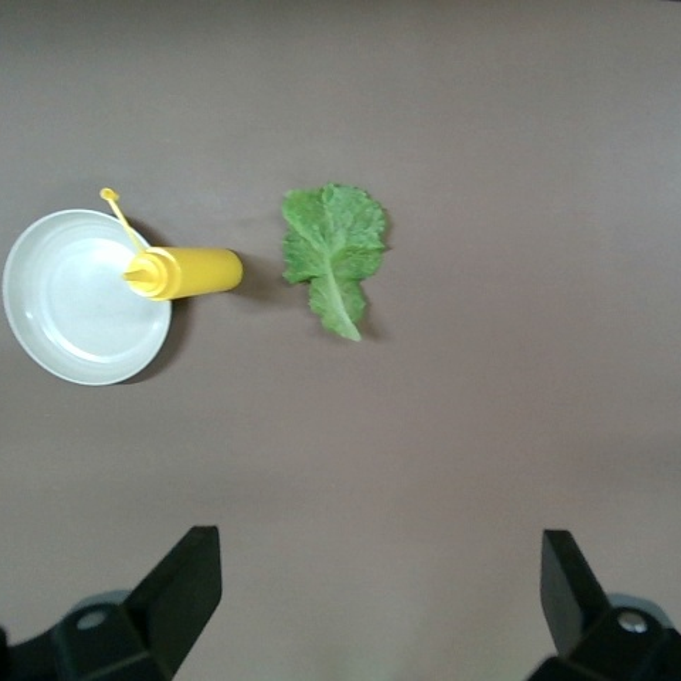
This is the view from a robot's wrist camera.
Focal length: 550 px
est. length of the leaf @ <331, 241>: 158 mm
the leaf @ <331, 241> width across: 104 mm
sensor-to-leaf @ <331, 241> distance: 584 mm
